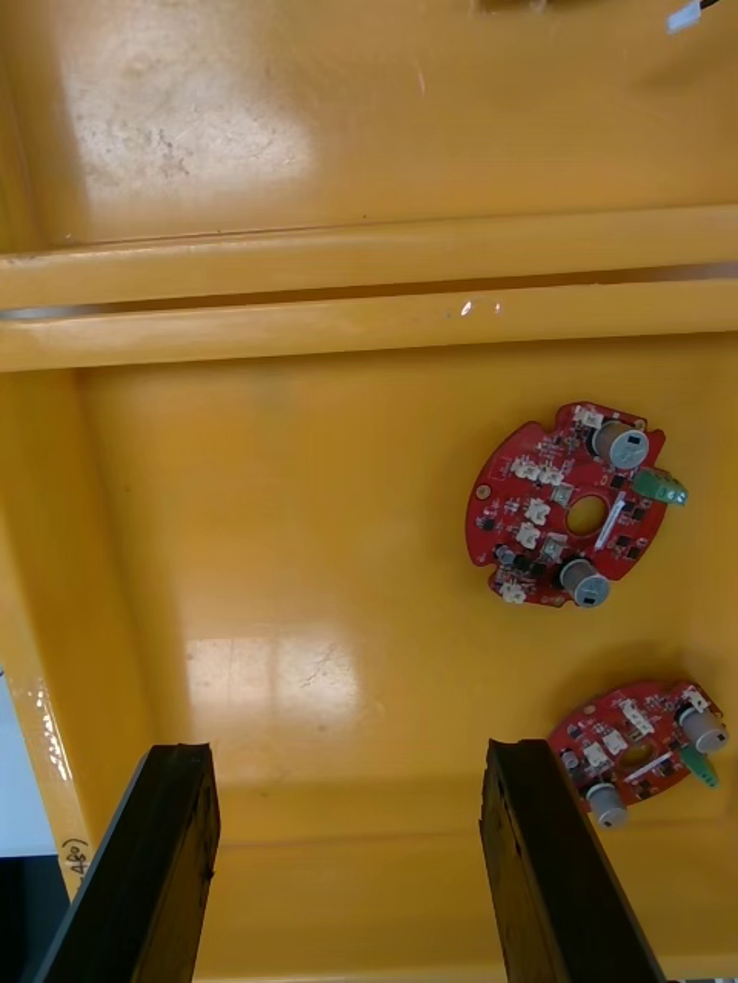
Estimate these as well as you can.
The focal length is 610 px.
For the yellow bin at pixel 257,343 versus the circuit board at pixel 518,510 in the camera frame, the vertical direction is up.
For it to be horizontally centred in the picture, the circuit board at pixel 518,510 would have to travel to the left.
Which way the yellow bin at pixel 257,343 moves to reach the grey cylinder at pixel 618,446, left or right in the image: right.
